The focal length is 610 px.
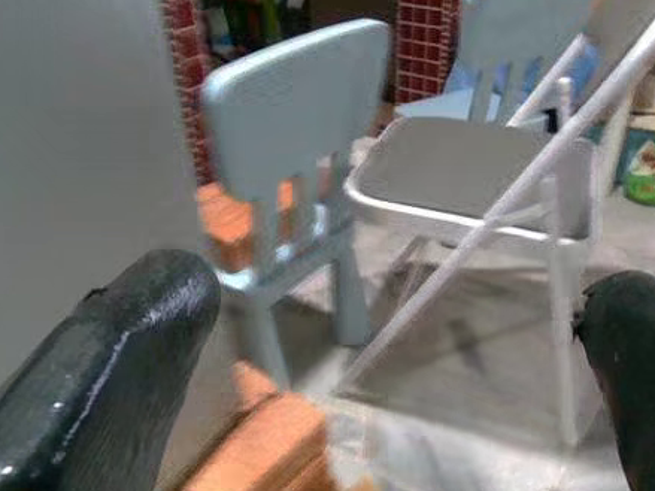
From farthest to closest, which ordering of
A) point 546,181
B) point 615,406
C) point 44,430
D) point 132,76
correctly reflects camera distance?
point 546,181
point 132,76
point 615,406
point 44,430

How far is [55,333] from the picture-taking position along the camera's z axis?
0.235 ft

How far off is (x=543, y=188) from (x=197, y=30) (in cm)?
65.7

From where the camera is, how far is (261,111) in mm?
778

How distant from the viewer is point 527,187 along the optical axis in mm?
769

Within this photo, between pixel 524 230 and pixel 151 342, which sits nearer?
pixel 151 342

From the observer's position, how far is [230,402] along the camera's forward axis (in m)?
0.808

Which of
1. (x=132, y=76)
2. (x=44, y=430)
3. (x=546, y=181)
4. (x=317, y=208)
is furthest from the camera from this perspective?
(x=317, y=208)

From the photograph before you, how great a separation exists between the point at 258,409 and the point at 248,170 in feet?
1.117

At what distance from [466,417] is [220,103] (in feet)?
2.265

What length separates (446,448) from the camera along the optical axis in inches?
39.46

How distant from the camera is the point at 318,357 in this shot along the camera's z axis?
1198 mm

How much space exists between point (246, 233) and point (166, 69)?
1.279ft

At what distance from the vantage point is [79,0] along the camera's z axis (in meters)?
0.489

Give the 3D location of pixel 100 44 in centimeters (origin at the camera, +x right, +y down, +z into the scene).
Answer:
(-19.1, -17.0, 51.4)

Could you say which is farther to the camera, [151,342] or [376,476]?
[376,476]

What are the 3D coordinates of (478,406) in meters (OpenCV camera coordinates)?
(0.273, 0.292, 1.068)

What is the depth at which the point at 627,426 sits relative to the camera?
0.085m

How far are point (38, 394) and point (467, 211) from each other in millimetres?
840

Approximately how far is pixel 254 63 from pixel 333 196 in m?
0.318

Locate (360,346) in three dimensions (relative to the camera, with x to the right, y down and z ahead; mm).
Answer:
(68, 207, 1215)

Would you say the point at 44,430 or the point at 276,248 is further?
the point at 276,248

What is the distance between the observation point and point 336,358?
1.191m
